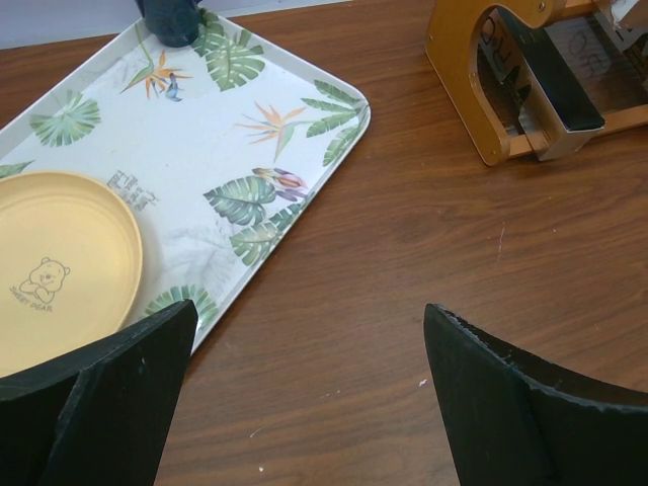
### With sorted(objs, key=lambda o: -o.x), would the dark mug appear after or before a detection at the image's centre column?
After.

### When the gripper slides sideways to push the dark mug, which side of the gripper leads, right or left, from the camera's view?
Left.

